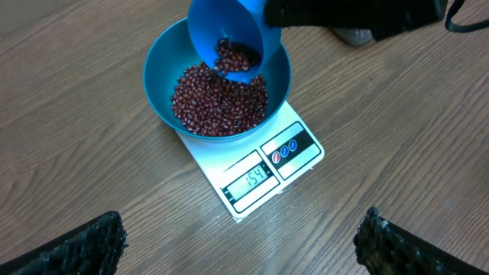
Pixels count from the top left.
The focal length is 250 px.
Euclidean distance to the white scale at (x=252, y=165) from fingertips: 0.23 m
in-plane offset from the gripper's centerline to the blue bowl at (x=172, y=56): left: 0.09 m, up: 0.03 m
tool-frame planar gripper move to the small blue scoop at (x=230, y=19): left: 0.01 m, up: 0.07 m
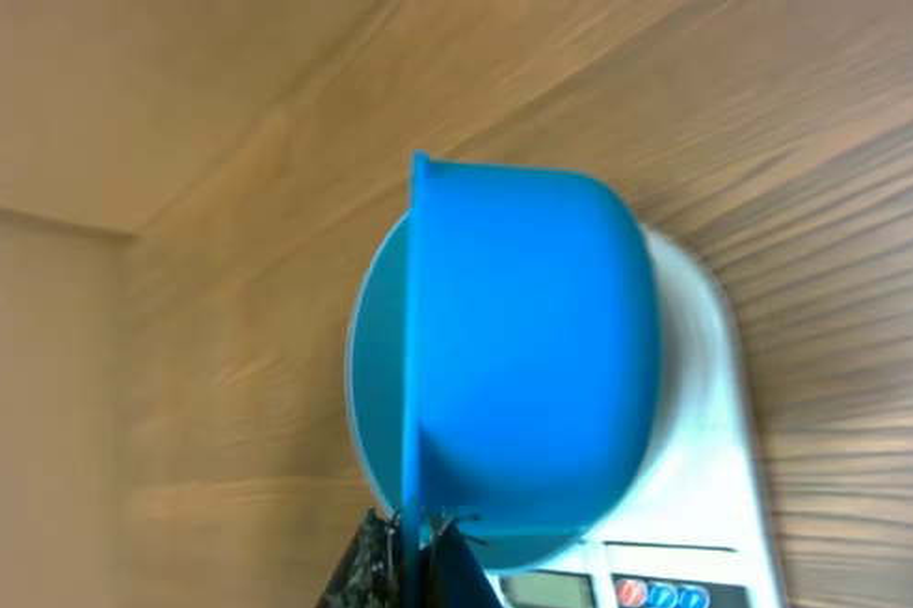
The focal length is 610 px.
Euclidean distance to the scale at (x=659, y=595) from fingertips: 0.23 m
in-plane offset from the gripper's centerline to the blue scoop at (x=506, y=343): right: 0.01 m, up: 0.03 m
